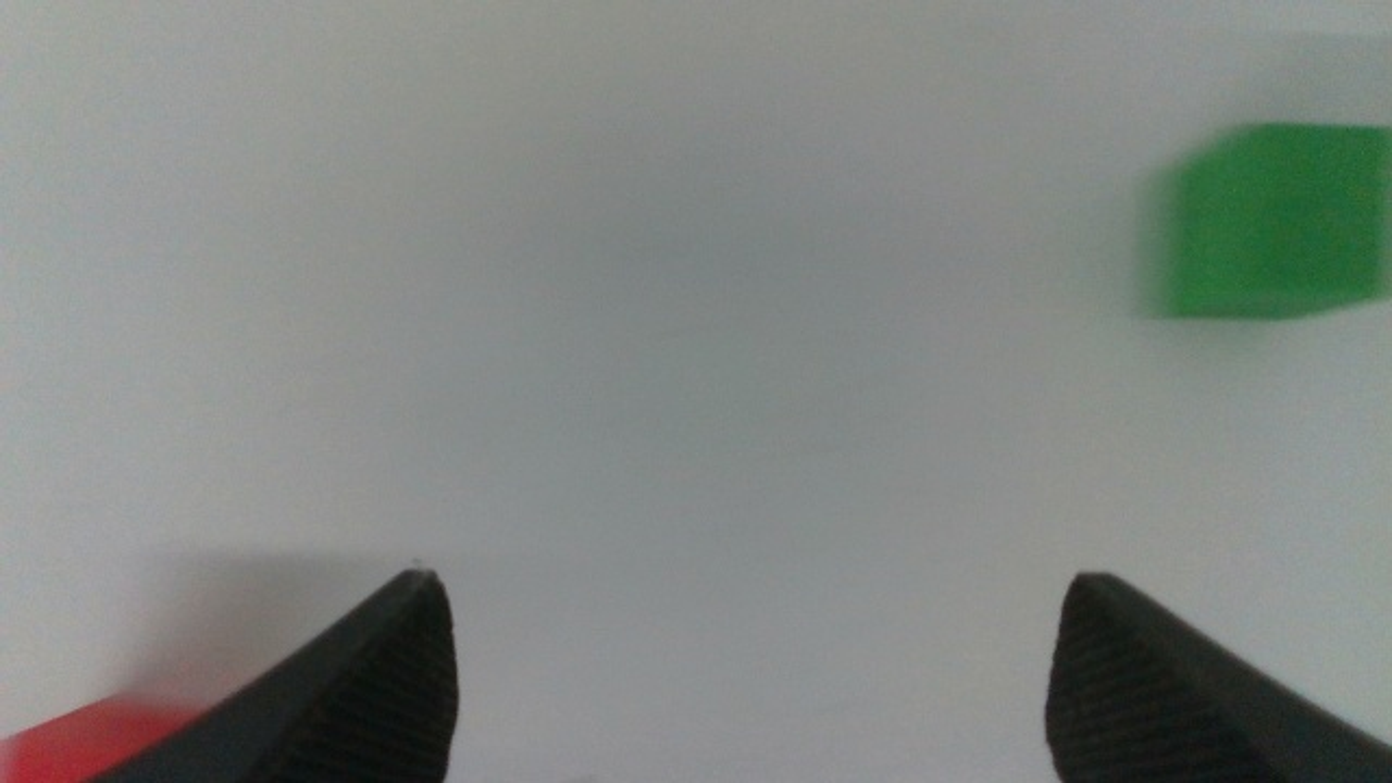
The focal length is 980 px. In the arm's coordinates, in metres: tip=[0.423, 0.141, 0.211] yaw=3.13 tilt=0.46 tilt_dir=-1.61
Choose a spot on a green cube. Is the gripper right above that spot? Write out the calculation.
Green cube: pixel (1277, 196)
Going straight down, the gripper lands at: (709, 554)
Gap right in the picture ~ 0.162 m
Gap up in the picture ~ 0.106 m
Picture right, in the arm's axes = (cos(yaw), sin(yaw)) = (cos(3.13), sin(3.13)) = (-1.000, 0.012)
Picture up, in the arm's axes = (-sin(yaw), cos(yaw)) = (-0.012, -1.000)
Move = gap right * picture right + gap up * picture up = 0.162 * (-1.000, 0.012) + 0.106 * (-0.012, -1.000) = (-0.163, -0.104) m
Goal = tip + move = (0.423, 0.141) + (-0.163, -0.104) = (0.260, 0.037) m
Length of the move = sqrt((-0.163)**2 + (-0.104)**2) = 0.193 m
Lined up (within 0.02 m)? 0.193 >= 0.02, so no
